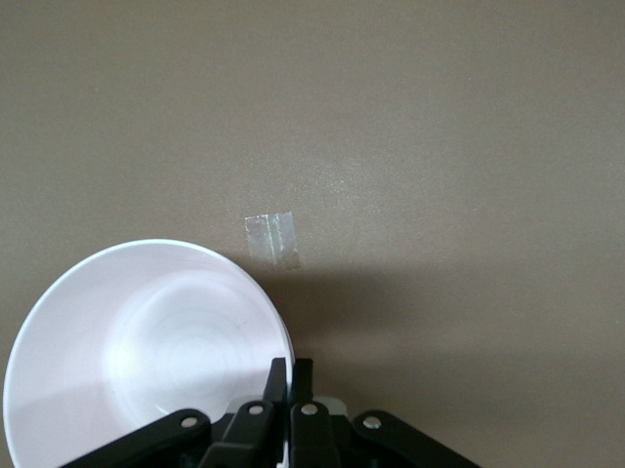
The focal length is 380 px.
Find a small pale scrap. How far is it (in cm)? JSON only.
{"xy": [271, 241], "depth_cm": 18.9}
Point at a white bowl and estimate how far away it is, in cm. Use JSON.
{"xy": [154, 329], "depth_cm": 19.1}
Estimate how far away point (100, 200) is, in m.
0.19
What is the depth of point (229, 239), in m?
0.19
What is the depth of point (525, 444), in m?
0.18
